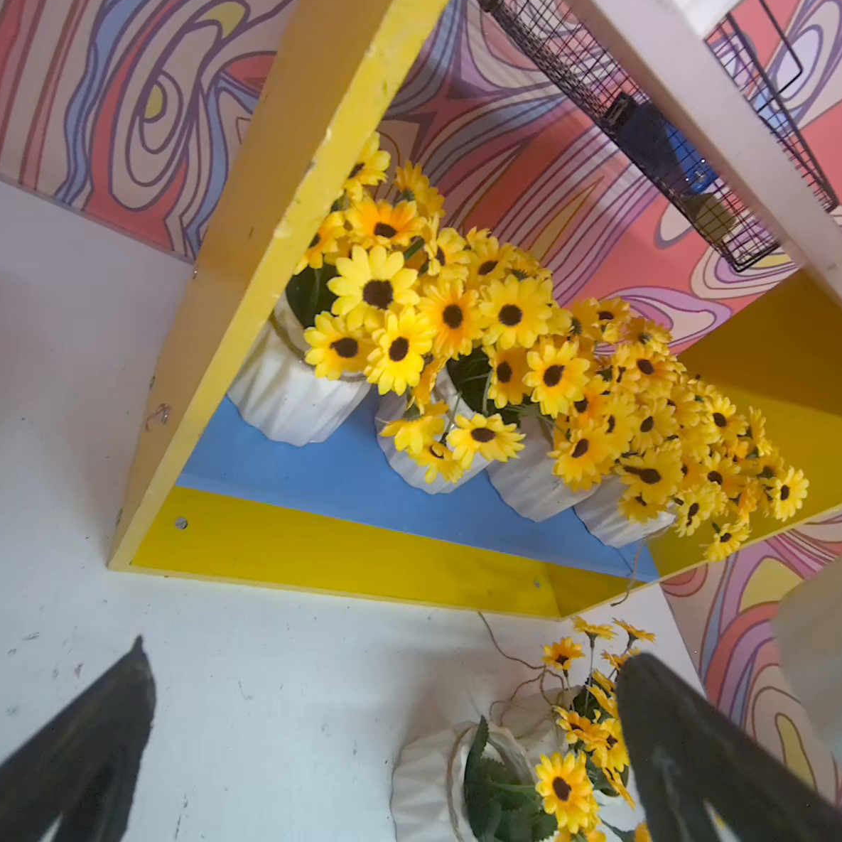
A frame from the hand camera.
1. Would the hand remain short of the blue board @ (335, 479) following a 400 mm forward move along its axis?
no
2. Before grasping the blue board @ (335, 479), should you move the gripper right?
no
